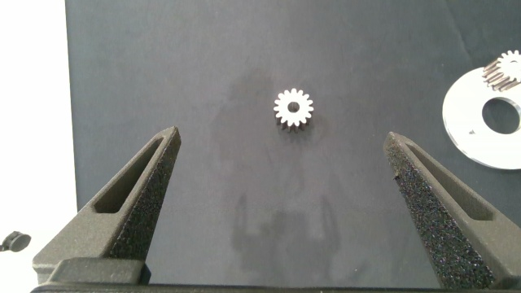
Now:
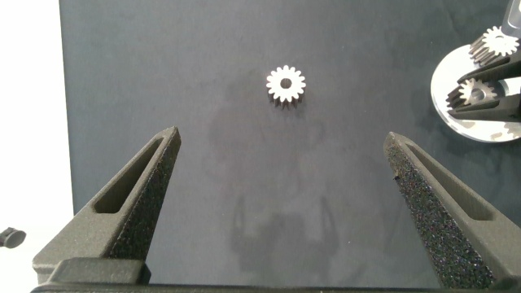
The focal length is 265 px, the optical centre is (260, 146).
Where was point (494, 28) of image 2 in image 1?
[509, 52]
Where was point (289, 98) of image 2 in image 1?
[296, 122]
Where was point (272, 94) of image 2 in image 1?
[279, 118]
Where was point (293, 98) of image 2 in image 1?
[301, 123]
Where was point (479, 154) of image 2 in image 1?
[490, 181]
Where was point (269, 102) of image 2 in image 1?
[275, 125]
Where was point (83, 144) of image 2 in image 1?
[88, 163]
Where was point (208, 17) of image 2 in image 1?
[215, 35]
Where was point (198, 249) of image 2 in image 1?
[202, 273]
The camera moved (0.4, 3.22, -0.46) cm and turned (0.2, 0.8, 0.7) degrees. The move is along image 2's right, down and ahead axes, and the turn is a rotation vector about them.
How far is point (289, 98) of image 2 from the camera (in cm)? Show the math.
Same point in image 1: (296, 122)
Lens distortion: small
With the camera's turn undone = (296, 122) rotated by (-0.2, -0.8, -0.7) degrees = (292, 123)
Parallax in y = 123 - 98 = 25 px
Pixels from centre = 123 - 146 = -23 px
Depth = (focal length × move down - pixels from centre × move ahead) / parallax = (265 × 3.22 - (-23) × (-0.46)) / 25 = (853.3 - 10.58) / 25 = 842.72 / 25 = 33.7 cm
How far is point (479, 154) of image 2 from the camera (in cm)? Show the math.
Same point in image 1: (490, 181)
Lens distortion: small
With the camera's turn undone = (490, 181) rotated by (-0.2, -0.8, -0.7) degrees = (484, 179)
Parallax in y = 179 - 154 = 25 px
Pixels from centre = 179 - 146 = 33 px
Depth = (focal length × move down - pixels from centre × move ahead) / parallax = (265 × 3.22 - 33 × (-0.46)) / 25 = (853.3 - (-15.18)) / 25 = 868.48 / 25 = 34.7 cm
